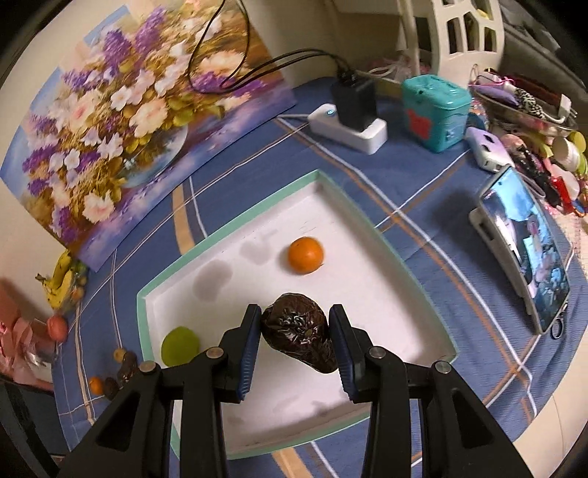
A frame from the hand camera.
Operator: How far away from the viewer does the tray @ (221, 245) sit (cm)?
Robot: 25.9 centimetres
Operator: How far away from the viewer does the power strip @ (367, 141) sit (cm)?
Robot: 24.8 centimetres
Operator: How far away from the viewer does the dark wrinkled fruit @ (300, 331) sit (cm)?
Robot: 10.3 centimetres
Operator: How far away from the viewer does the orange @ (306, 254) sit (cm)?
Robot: 19.8 centimetres
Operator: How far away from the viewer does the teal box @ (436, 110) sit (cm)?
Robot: 17.9 centimetres
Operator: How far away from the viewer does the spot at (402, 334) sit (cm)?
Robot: 16.7 centimetres
